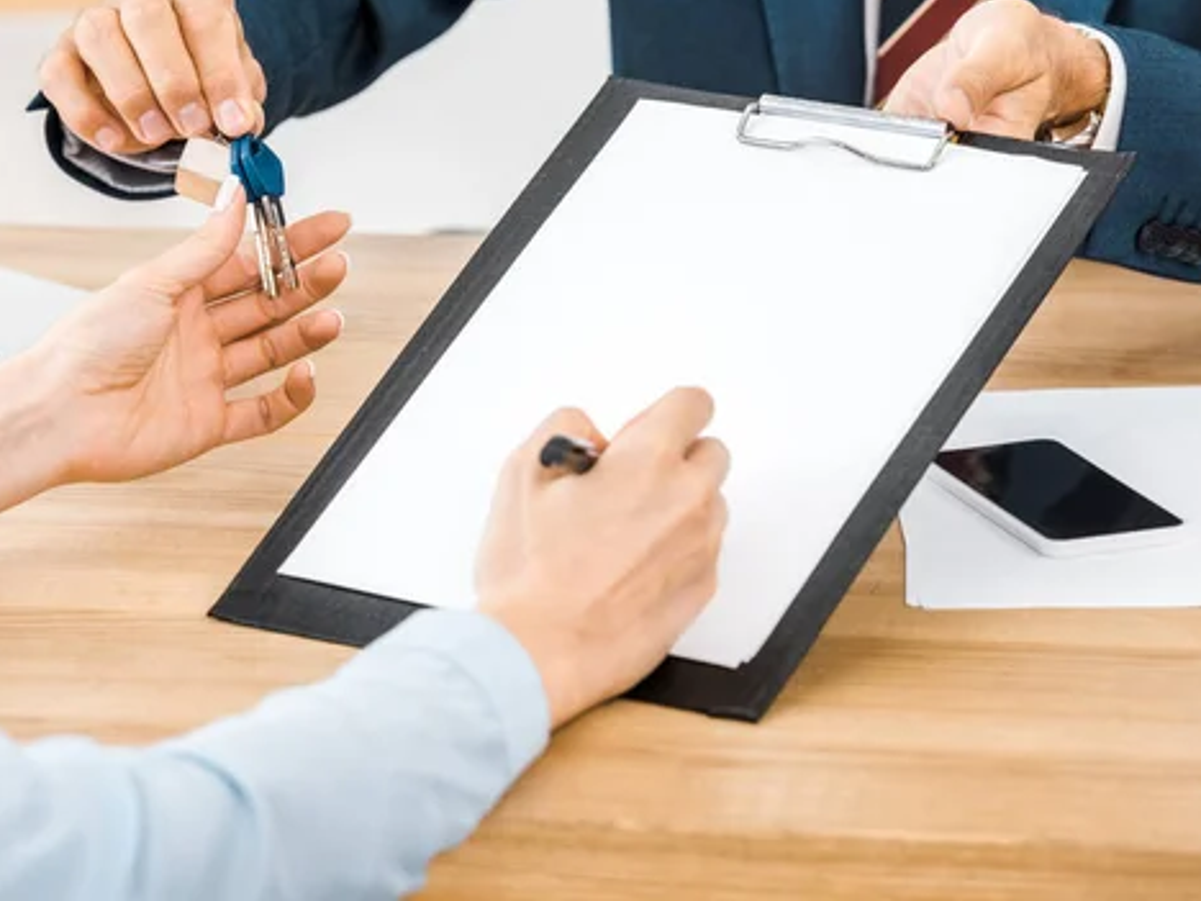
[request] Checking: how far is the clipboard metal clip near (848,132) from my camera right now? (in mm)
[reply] 1398 millimetres
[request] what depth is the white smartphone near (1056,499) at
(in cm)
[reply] 138 centimetres
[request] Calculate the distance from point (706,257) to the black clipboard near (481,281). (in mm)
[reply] 98 millimetres
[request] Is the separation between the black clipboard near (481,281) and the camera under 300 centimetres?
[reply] yes
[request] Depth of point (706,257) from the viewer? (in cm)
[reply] 137 centimetres
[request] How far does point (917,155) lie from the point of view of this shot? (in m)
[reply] 1.38 metres
